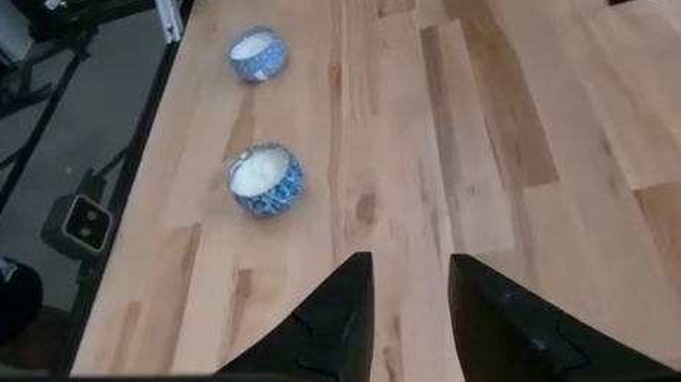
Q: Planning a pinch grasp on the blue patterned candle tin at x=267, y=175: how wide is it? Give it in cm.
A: 6.1 centimetres.
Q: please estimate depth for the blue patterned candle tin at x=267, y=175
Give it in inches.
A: 15.9 inches.
